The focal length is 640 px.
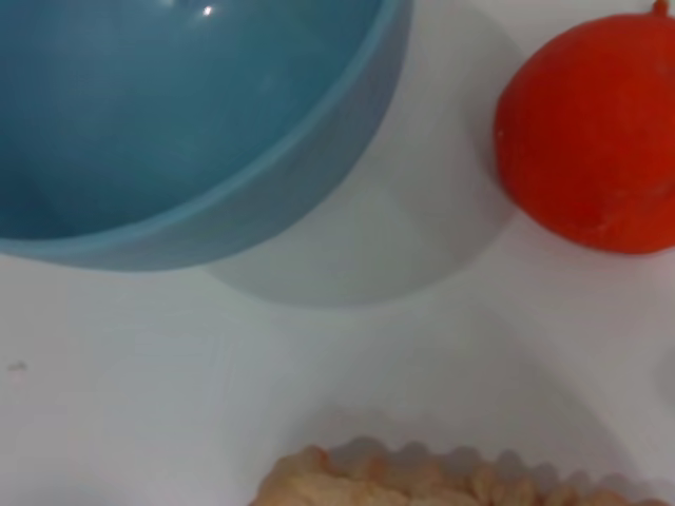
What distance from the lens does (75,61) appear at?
26.5 cm

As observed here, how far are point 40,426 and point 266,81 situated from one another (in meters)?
0.155

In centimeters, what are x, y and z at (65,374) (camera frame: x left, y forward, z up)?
(10.1, 23.3, -4.3)

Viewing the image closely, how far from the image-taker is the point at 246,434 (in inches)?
8.62

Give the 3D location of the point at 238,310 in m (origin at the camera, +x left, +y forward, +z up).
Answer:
(0.038, 0.232, -0.020)

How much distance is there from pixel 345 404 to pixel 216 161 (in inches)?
4.17

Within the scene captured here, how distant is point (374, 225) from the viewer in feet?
0.776

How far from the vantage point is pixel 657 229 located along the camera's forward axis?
0.203 m

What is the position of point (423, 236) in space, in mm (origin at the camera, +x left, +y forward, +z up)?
(-29, 233, 7)

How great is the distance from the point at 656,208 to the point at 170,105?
184 millimetres

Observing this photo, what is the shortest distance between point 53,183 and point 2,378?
0.074 m

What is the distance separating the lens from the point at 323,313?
0.229 meters

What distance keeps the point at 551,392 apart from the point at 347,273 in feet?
0.262

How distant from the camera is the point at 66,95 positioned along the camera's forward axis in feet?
0.857

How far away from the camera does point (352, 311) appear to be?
22.8 cm

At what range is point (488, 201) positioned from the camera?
0.770ft

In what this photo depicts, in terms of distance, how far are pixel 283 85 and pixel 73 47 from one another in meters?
0.089

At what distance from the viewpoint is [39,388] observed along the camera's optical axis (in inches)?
9.15
